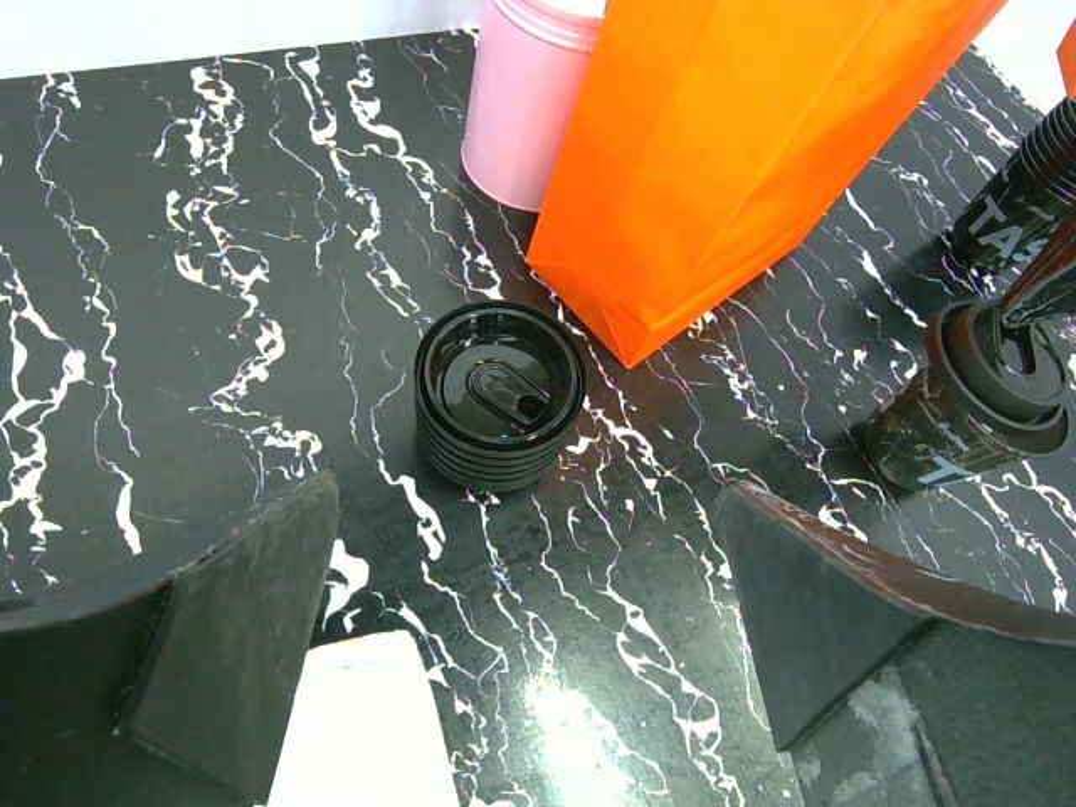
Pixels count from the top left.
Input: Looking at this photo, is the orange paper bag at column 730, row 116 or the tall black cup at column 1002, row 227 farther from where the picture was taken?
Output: tall black cup
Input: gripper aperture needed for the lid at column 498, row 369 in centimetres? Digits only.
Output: 8.7
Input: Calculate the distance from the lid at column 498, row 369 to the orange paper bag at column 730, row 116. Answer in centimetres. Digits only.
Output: 16.6
